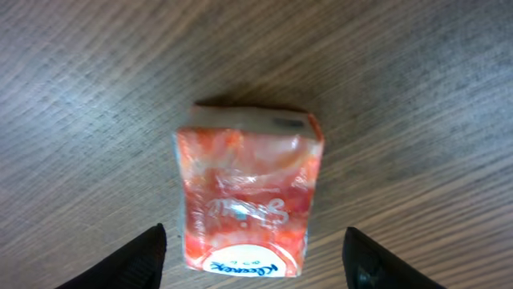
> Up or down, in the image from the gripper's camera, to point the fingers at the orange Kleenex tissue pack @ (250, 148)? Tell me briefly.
Up in the wrist-cam view.
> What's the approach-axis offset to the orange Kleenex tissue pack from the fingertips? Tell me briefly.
8 mm ahead.
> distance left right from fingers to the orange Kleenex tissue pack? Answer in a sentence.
It's 1 mm left.
